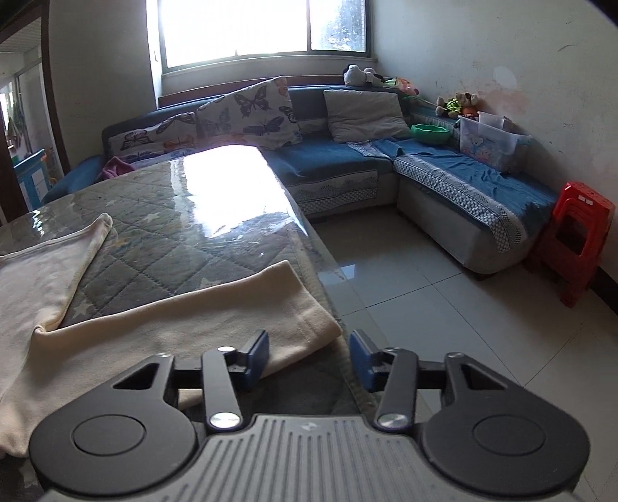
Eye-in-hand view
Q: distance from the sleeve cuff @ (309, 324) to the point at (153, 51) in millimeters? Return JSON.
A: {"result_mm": 2313}
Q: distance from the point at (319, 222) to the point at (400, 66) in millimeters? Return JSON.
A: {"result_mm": 1837}
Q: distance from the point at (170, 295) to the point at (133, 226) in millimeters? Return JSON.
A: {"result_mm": 164}
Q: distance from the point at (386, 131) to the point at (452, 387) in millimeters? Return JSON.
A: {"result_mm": 2005}
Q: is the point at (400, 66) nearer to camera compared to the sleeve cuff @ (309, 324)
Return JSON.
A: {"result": false}
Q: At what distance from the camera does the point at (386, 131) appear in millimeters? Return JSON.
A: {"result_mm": 1760}
